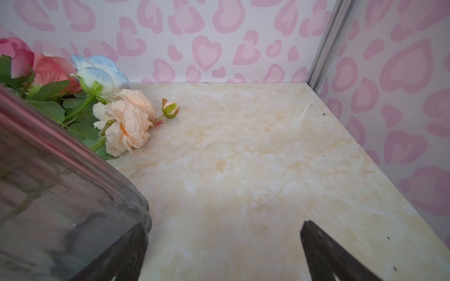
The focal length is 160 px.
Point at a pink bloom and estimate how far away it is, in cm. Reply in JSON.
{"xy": [52, 68], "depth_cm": 24.2}
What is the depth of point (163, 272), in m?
0.148
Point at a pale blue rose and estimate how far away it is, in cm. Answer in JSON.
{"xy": [103, 80], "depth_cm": 24.5}
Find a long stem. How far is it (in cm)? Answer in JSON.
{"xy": [91, 97], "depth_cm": 25.1}
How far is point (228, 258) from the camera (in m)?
0.157
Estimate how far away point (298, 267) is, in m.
0.154
